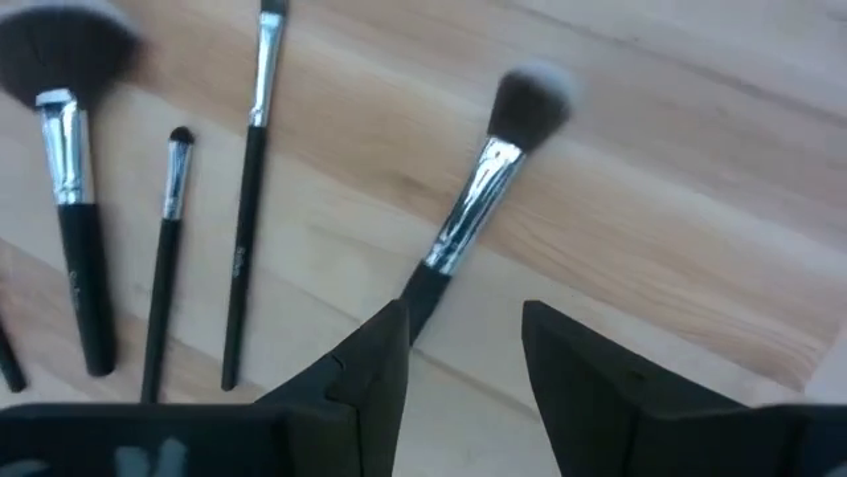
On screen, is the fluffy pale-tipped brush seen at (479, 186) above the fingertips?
yes
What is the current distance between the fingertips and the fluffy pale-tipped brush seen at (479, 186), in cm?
4.8
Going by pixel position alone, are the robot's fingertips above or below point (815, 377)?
above
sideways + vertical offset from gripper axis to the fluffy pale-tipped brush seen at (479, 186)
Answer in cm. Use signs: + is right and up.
[0.8, 2.3]
